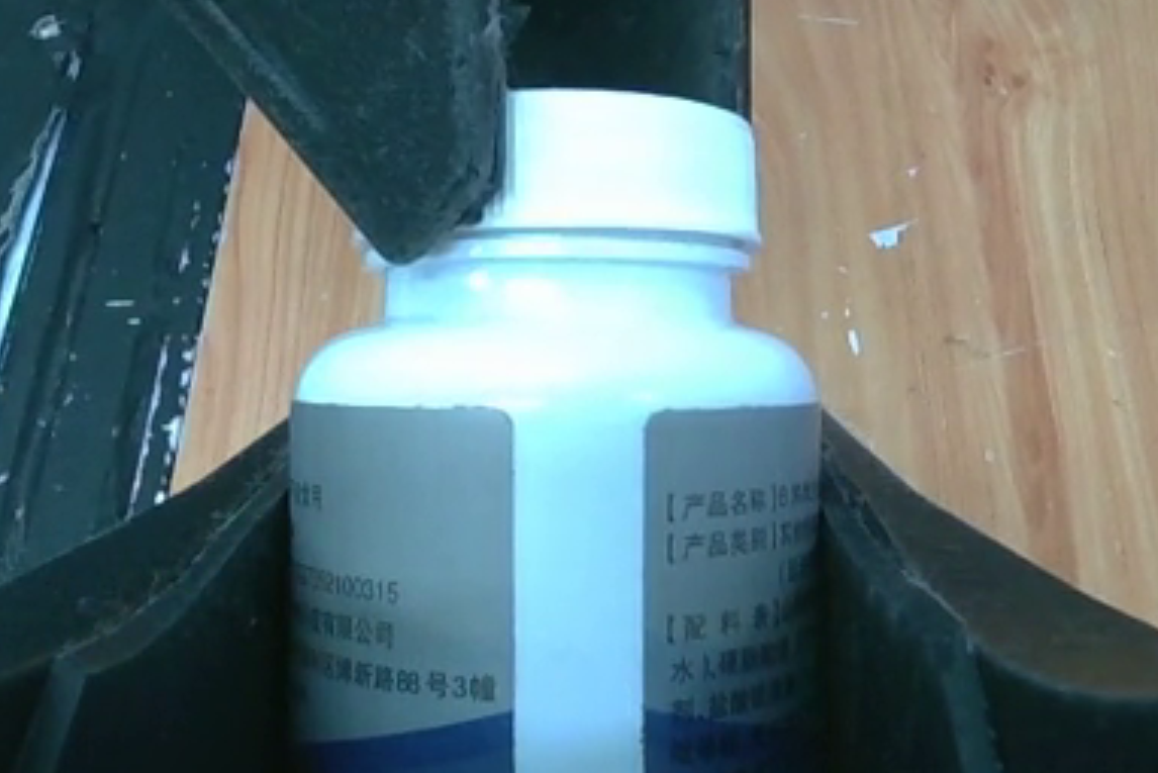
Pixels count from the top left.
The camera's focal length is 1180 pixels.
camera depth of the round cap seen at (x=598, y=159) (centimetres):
9.7
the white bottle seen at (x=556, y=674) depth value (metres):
0.088
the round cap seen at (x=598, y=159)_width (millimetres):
12
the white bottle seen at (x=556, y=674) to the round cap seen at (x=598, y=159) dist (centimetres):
4.0
